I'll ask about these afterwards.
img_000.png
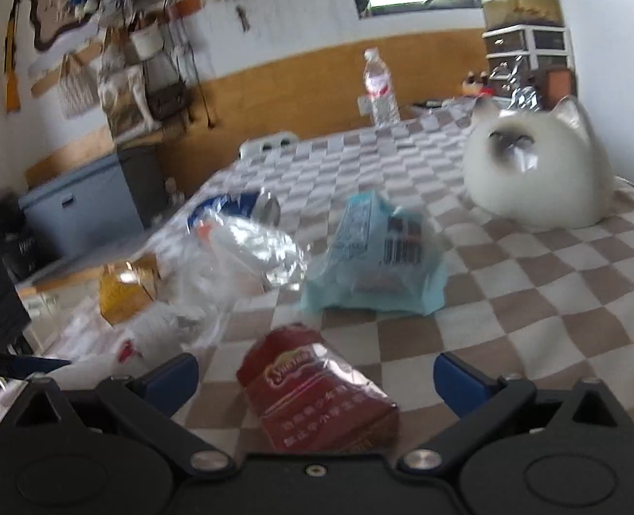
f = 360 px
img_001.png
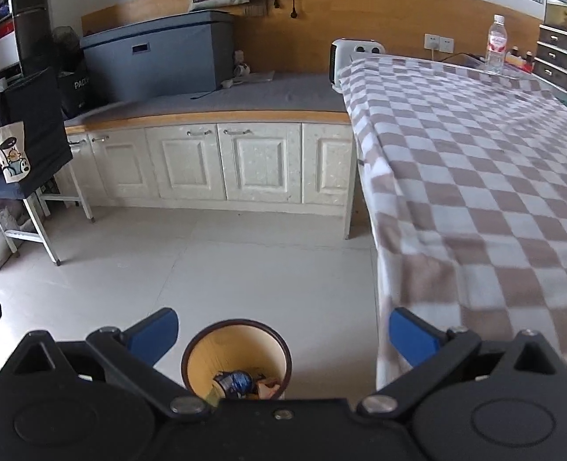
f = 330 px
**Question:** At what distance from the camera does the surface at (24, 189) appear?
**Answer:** Roughly 101.8 centimetres.

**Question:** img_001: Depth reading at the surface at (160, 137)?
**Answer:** That's 134.1 centimetres.

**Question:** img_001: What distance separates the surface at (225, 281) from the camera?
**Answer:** Roughly 121.4 centimetres.

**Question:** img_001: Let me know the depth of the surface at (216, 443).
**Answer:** It's about 4.6 centimetres away.

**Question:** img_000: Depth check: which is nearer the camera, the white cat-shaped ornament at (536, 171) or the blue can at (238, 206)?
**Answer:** The white cat-shaped ornament is the nearer one.

